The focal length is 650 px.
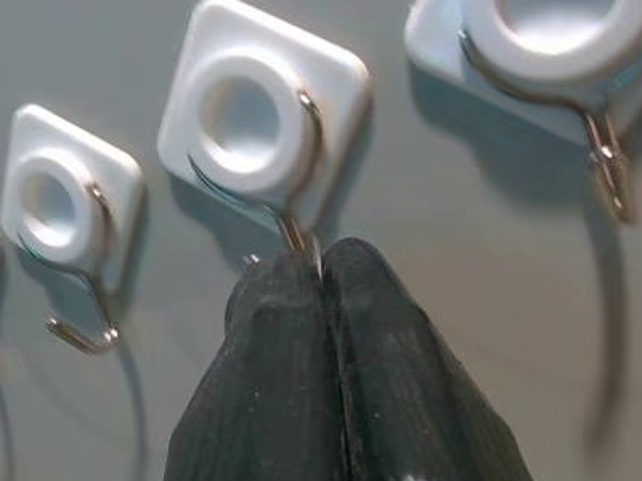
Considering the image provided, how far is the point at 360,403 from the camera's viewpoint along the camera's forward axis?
6.5cm

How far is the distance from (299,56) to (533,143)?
0.045 metres

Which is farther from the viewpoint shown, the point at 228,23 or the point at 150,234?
the point at 150,234

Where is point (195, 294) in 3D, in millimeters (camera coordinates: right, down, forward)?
(-30, 13, 151)

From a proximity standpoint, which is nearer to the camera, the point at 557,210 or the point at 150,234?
the point at 557,210

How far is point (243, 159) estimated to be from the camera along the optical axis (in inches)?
4.98

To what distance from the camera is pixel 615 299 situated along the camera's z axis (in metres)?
0.110

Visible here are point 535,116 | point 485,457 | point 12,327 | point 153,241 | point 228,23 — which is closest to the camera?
point 485,457

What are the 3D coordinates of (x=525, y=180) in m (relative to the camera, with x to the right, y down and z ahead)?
(0.034, -0.010, 0.110)

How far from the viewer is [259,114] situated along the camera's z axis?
0.125 meters

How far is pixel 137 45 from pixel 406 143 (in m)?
0.065

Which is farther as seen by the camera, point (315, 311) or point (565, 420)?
point (565, 420)

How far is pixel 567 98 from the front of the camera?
0.098 metres

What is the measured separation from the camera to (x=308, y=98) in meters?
0.118

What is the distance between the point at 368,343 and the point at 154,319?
10.0cm

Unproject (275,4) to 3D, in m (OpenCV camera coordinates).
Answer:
(-0.009, -0.046, 0.123)

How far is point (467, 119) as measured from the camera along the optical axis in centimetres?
11.2

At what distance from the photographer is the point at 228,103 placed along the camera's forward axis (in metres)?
0.128

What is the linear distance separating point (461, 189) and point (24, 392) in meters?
0.151

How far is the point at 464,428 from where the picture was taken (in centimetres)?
6.3

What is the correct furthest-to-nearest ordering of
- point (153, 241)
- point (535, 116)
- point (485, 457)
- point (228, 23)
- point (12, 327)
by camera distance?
point (12, 327), point (153, 241), point (228, 23), point (535, 116), point (485, 457)
